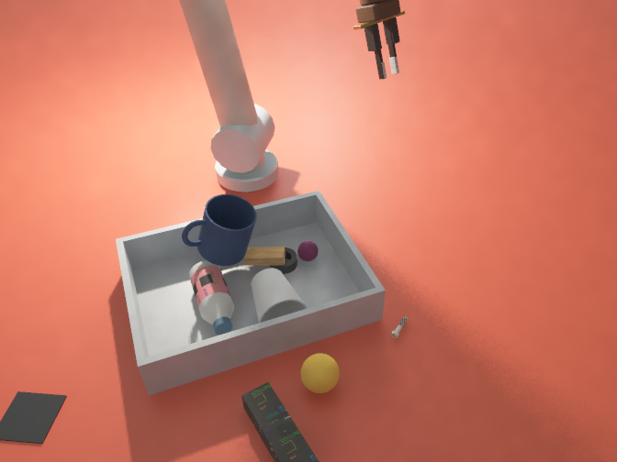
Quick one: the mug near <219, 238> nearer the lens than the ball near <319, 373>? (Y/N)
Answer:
N
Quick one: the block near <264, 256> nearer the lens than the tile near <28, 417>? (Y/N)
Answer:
N
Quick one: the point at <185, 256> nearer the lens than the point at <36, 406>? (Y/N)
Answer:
N
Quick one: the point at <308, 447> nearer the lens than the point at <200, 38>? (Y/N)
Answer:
Y
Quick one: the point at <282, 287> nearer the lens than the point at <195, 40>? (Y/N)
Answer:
Y
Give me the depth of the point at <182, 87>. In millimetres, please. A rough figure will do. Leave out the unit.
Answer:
1649
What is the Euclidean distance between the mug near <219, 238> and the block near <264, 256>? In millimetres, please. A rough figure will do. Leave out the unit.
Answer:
109
